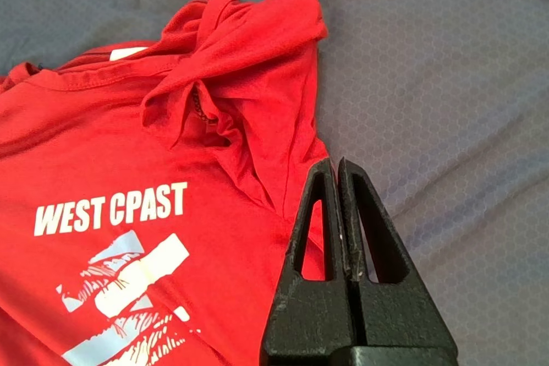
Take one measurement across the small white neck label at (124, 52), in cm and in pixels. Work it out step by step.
Real size ≈ 3.1 cm
Endpoints: (110, 56), (146, 48)
Size in pixels = √((146 - 110)² + (56 - 48)²) = 37 px
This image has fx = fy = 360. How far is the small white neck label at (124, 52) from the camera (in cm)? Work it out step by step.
Distance = focal length · real size / size in pixels = 360 · 3.1 / 37 = 30.2 cm
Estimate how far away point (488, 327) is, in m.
0.232
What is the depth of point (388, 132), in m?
0.259
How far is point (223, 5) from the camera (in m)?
0.264
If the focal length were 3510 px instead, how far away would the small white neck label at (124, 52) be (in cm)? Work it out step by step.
Distance = focal length · real size / size in pixels = 3510 · 3.1 / 37 = 294.1 cm
